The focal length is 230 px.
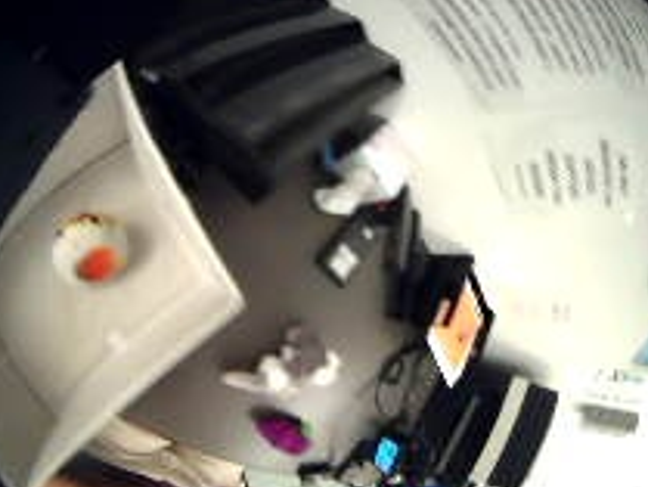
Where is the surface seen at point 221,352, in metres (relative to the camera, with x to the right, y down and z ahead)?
(-0.178, 0.181, 0.354)

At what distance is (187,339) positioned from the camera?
0.535 feet

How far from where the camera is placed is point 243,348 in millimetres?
375

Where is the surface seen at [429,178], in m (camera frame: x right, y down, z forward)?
(0.250, -0.162, 0.527)

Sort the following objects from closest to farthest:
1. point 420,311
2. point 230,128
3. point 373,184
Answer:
1. point 230,128
2. point 373,184
3. point 420,311

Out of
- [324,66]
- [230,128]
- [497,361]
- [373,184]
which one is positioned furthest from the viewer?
[497,361]

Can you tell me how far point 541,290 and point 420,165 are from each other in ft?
1.603

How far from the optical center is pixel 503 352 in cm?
79.5

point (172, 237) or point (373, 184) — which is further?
point (373, 184)

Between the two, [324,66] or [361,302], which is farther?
[361,302]

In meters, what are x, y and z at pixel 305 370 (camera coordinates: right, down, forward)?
(-0.031, 0.199, 0.334)

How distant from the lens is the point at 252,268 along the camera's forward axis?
0.405 metres

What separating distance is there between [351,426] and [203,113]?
27.03 inches

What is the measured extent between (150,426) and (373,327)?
20.61 inches

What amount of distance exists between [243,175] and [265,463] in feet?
1.811

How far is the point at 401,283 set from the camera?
60.4 centimetres

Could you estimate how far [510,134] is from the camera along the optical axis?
328 millimetres

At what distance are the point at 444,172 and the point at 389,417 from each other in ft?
2.255

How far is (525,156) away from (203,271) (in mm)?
592

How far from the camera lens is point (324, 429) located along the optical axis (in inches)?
17.39

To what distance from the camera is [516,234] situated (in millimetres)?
454

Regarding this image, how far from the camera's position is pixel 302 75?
0.841ft

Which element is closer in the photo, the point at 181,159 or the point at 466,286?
the point at 181,159
